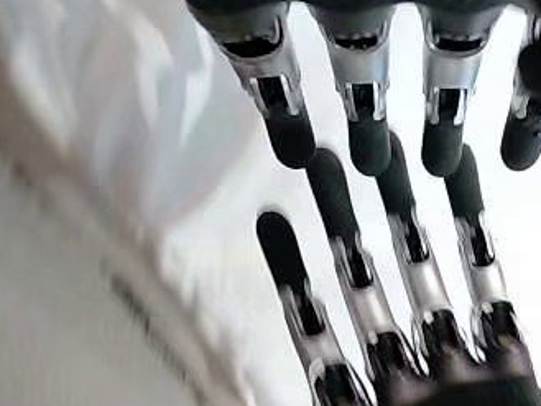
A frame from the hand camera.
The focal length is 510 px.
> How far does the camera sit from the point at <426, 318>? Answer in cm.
Roughly 19 centimeters from the viewpoint.
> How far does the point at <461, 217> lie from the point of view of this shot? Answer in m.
Roughly 0.20 meters.
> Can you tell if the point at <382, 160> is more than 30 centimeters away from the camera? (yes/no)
No
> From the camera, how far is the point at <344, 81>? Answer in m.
Its depth is about 0.16 meters.
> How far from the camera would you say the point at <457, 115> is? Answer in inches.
That's 7 inches.
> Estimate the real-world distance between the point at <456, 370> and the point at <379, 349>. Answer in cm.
I'd say 3 centimeters.
